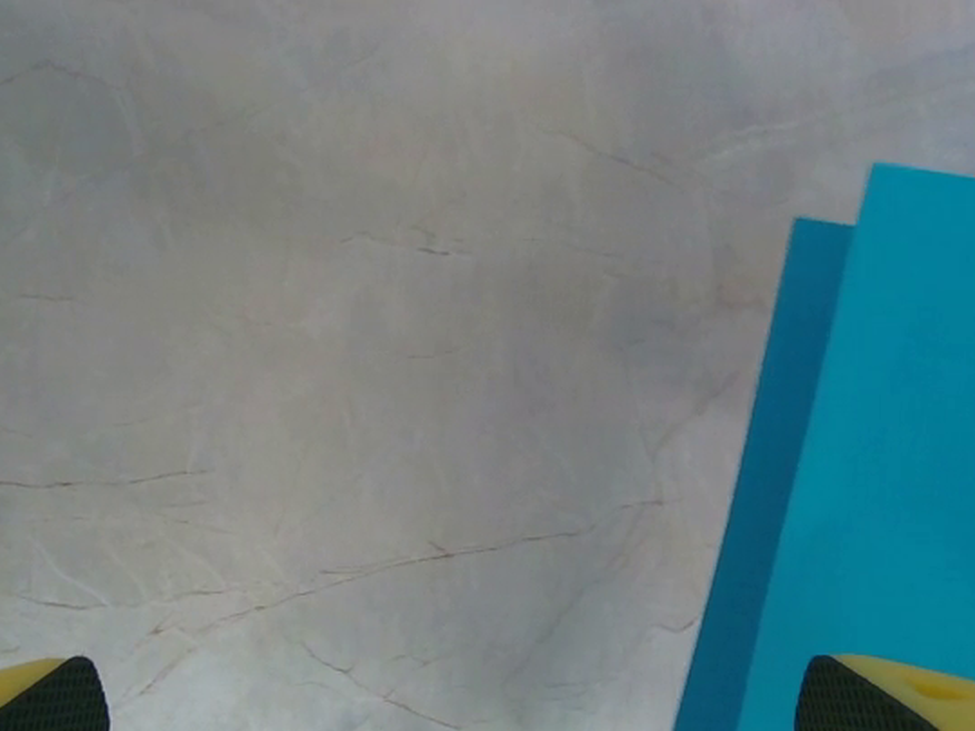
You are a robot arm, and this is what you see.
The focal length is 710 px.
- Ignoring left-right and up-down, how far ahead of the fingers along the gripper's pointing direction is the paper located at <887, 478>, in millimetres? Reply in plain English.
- Depth-wise, along the approach, the paper located at <887, 478> lies in front of the fingers by 41 millimetres.
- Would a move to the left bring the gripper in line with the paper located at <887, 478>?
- no
